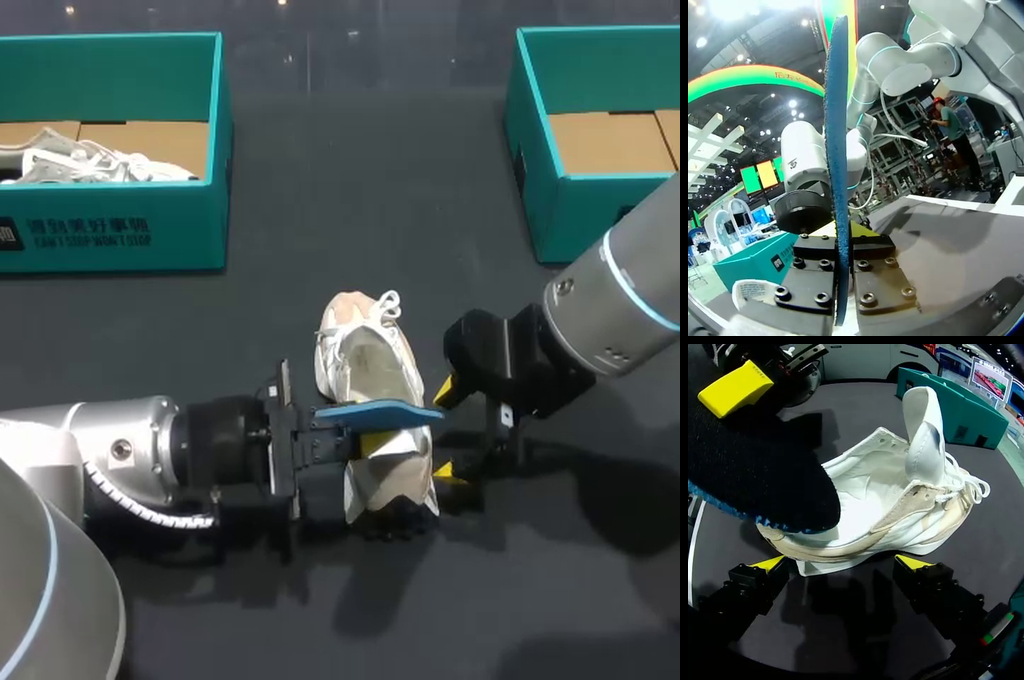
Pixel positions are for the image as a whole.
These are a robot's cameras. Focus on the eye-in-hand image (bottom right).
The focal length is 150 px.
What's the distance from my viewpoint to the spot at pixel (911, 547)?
about 0.159 m
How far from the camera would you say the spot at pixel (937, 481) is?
about 0.100 m
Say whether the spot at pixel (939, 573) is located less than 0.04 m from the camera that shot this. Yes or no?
no
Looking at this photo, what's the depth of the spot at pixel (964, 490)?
about 0.141 m
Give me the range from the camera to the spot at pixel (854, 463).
about 0.135 m
